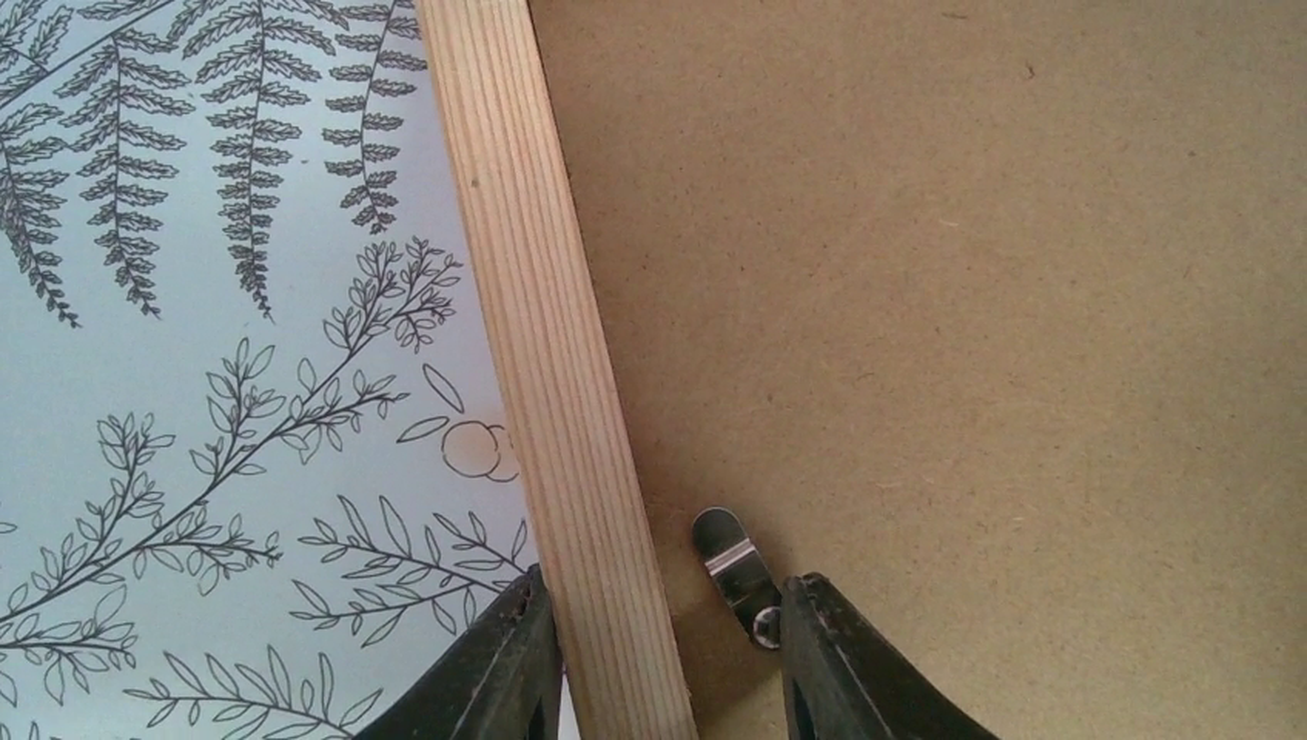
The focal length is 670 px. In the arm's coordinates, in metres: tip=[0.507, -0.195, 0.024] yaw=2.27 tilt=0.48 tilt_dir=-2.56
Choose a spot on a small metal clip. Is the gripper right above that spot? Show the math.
Small metal clip: pixel (728, 554)
Spot straight below the gripper: (669, 609)
Offset right in the image: about 0.009 m
Offset up in the image: about 0.007 m
Image right, in the arm's axes = (cos(yaw), sin(yaw)) = (cos(2.27), sin(2.27)) = (-0.644, 0.765)
Image up, in the arm's axes = (-sin(yaw), cos(yaw)) = (-0.765, -0.644)
Move = offset right * image right + offset up * image up = 0.009 * (-0.644, 0.765) + 0.007 * (-0.765, -0.644) = (-0.011, 0.002) m
Goal = tip + move = (0.507, -0.195) + (-0.011, 0.002) = (0.496, -0.193) m
Length of the move = sqrt((-0.011)^2 + 0.002^2) = 0.011 m
Lined up (within 0.02 m)? 0.011 < 0.02, so yes
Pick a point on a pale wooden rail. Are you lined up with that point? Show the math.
Pale wooden rail: pixel (487, 73)
Spot straight below the gripper: (669, 609)
Offset right in the image: about -0.025 m
Offset up in the image: about 0.075 m
Image right, in the arm's axes = (cos(yaw), sin(yaw)) = (cos(2.27), sin(2.27)) = (-0.644, 0.765)
Image up, in the arm's axes = (-sin(yaw), cos(yaw)) = (-0.765, -0.644)
Move = offset right * image right + offset up * image up = -0.025 * (-0.644, 0.765) + 0.075 * (-0.765, -0.644) = (-0.041, -0.067) m
Goal = tip + move = (0.507, -0.195) + (-0.041, -0.067) = (0.466, -0.262) m
Length of the move = sqrt((-0.041)^2 + (-0.067)^2) = 0.079 m
Lined up (within 0.02 m)? 0.079 >= 0.02, so no
